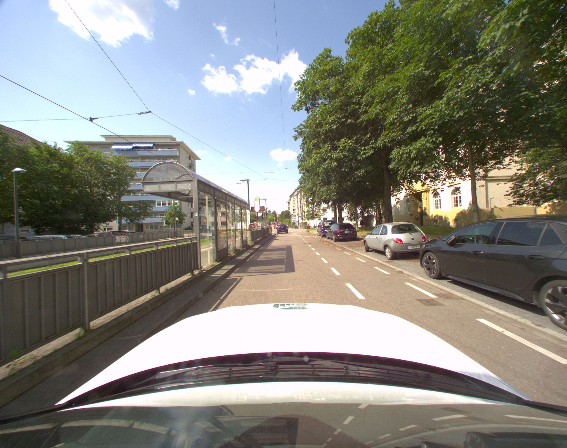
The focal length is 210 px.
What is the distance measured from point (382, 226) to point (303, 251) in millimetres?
4402

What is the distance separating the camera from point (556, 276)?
311 cm

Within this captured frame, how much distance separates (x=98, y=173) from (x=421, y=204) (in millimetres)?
44765

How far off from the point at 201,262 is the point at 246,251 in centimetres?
505

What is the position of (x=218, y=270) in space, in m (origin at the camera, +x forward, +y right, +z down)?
(6.67, -2.15, 1.47)

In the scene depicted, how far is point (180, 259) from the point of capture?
488cm

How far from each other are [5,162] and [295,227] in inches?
1910

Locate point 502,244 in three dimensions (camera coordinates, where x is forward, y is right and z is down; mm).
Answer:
(3754, 3799, 375)

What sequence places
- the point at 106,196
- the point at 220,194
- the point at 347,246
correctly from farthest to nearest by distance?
the point at 106,196 → the point at 347,246 → the point at 220,194

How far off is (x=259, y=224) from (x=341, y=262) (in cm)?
1310

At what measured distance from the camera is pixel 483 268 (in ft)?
13.3

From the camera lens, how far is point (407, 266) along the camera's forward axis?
7069 mm

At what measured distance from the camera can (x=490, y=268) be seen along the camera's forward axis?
390cm

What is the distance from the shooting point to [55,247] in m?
12.7

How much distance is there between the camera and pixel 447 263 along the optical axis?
5.03 meters

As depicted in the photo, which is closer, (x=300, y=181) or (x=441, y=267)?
(x=441, y=267)

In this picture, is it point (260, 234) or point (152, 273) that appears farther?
point (260, 234)

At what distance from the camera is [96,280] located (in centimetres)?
272

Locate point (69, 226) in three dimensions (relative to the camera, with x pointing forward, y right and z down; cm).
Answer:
(2347, -2417, 38)

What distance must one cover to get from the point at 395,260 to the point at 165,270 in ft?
24.7

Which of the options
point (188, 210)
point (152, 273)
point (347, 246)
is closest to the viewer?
point (152, 273)

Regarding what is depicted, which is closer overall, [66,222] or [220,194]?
[220,194]

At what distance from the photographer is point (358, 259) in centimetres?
892
